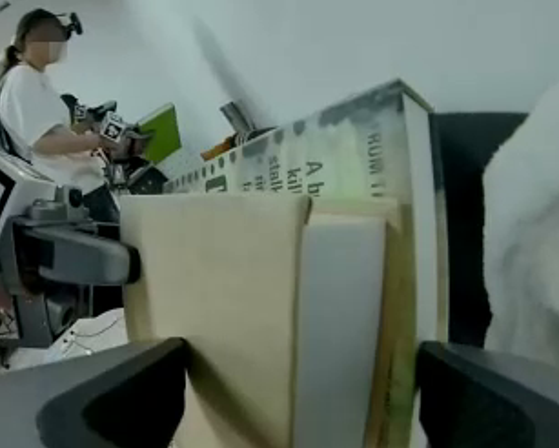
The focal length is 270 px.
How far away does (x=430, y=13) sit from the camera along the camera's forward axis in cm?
28.9

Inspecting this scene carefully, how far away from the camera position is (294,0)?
490 millimetres

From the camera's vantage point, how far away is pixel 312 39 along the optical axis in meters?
0.524

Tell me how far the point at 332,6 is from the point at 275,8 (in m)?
0.198

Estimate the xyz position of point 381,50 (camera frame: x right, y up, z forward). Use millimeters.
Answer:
(170, 299, 403)

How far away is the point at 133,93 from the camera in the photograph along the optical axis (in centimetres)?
247.9

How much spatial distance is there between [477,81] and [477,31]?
0.067 meters

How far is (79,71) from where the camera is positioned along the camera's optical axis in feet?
7.307

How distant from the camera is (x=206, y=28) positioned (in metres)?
0.918

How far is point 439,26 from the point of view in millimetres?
291

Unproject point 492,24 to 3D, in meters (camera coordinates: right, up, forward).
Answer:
(0.258, 0.248, 0.235)

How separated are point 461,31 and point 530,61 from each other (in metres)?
0.099

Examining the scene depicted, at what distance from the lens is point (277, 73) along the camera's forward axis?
0.729 m

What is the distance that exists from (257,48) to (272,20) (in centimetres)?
13.8

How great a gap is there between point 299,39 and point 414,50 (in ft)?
1.004

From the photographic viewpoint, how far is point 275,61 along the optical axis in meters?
0.694

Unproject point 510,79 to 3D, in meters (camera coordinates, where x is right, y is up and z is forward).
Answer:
(0.290, 0.184, 0.255)
